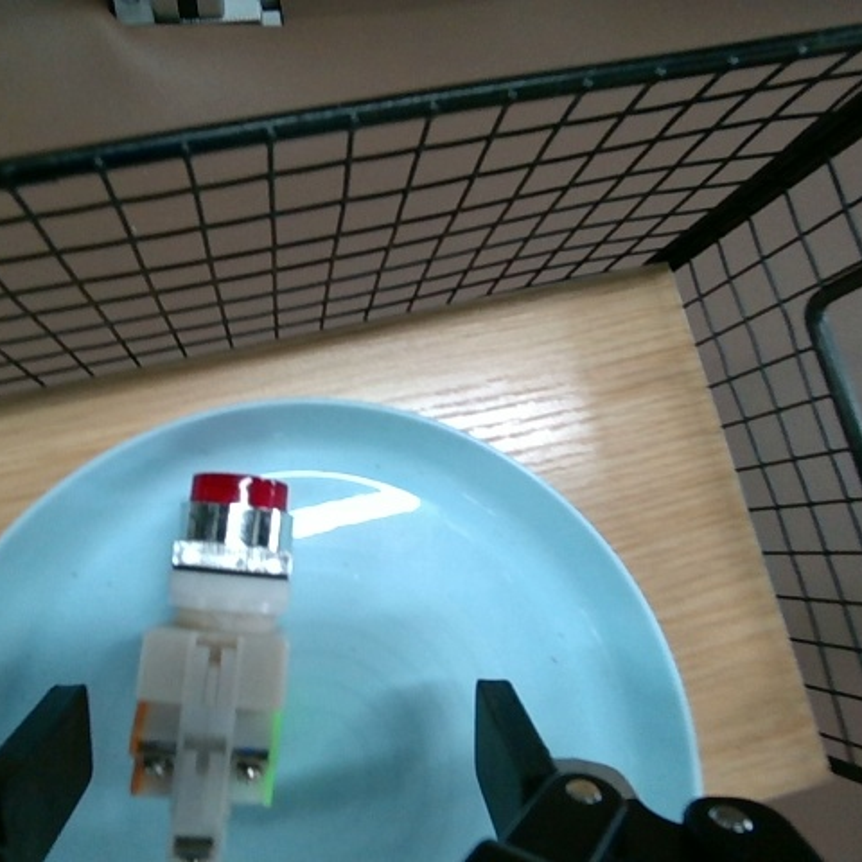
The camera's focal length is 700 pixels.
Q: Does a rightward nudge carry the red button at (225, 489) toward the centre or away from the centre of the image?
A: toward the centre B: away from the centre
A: A: toward the centre
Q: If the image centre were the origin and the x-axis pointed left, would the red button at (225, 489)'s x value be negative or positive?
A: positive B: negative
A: A: positive
